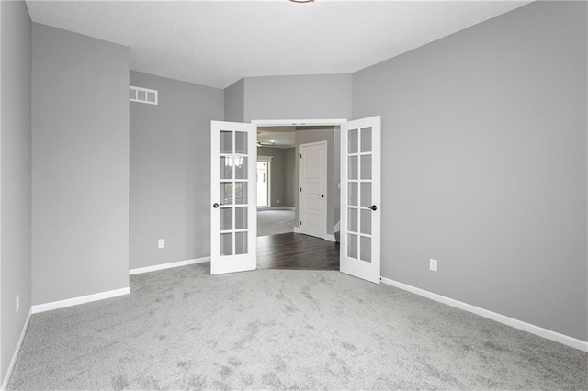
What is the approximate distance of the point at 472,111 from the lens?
3.01 metres

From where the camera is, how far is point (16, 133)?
229 centimetres

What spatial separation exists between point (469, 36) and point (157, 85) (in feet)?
12.8

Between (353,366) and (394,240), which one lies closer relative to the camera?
(353,366)

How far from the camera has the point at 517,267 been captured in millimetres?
2717

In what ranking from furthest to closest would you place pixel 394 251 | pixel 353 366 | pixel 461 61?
pixel 394 251
pixel 461 61
pixel 353 366

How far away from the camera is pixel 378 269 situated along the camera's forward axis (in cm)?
386

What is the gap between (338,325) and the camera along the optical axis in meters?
2.71

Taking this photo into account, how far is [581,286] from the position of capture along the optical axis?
237cm

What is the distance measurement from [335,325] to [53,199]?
2963mm

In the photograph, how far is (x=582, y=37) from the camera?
2318mm

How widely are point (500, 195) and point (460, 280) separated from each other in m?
0.93

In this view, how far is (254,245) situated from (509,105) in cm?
335

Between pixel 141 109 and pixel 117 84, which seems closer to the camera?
pixel 117 84

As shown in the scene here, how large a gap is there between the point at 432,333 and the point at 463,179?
1519 millimetres

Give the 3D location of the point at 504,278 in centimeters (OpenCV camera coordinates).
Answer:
(191, 75, 280)

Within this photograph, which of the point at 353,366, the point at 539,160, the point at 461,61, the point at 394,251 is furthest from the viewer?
the point at 394,251

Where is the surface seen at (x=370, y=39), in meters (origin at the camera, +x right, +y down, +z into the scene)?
(0.82, -1.66, 3.29)

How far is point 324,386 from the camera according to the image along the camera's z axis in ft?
6.19

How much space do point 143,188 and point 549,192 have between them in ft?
14.8

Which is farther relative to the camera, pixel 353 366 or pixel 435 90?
pixel 435 90

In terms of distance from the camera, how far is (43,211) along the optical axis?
3.00 m

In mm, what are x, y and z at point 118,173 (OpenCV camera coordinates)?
(-1924, -236, 3377)
